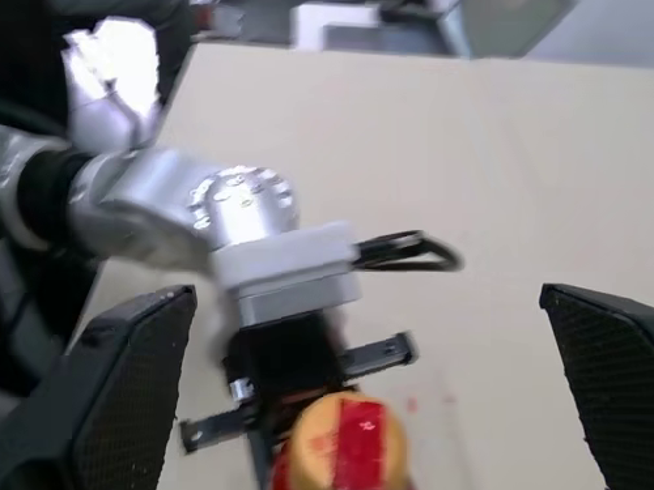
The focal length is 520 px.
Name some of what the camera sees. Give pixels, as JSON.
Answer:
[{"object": "yellow-and-red cap", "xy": [348, 444]}]

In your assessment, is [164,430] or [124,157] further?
[124,157]

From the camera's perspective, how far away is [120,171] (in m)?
0.270

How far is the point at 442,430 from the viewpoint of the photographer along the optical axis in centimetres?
32.8

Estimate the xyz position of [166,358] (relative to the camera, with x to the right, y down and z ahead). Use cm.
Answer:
(-2.7, 1.9, 8.6)

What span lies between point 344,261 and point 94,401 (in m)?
0.144

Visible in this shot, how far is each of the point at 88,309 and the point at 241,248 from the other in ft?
0.745

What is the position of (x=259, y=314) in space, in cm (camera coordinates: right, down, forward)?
(-2.5, 2.6, 19.2)

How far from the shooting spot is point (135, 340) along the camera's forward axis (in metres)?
0.073

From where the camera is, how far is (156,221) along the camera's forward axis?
0.830 ft

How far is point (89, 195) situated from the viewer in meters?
0.269

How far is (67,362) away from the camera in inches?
2.74

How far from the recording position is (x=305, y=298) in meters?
0.196

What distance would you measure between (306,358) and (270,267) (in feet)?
0.136

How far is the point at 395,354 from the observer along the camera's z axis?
0.229m

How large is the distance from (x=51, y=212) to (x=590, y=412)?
0.285 metres

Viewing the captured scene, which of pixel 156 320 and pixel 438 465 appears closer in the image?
pixel 156 320

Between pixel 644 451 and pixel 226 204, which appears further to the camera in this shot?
pixel 226 204
